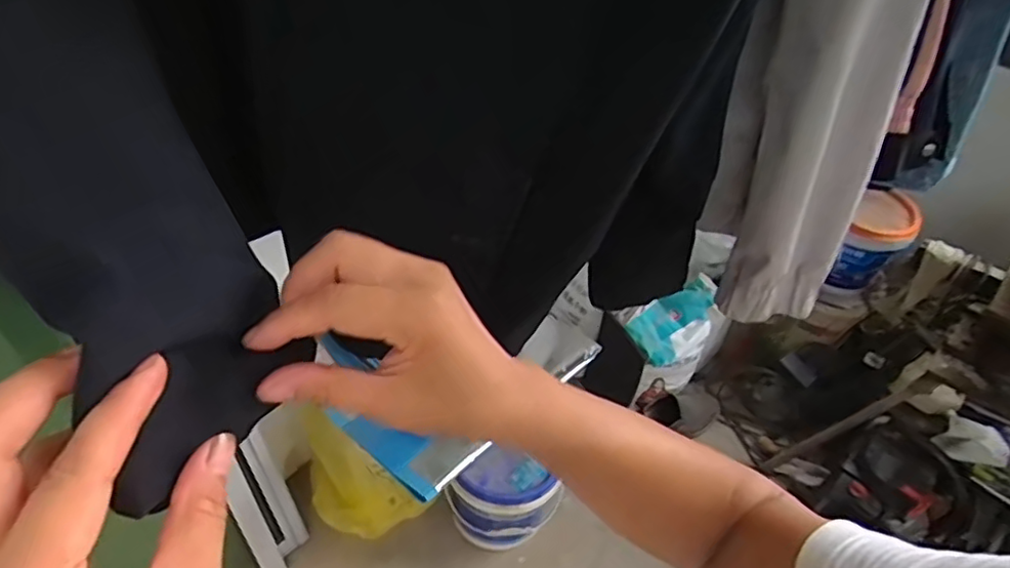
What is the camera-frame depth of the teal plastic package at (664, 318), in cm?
167.1
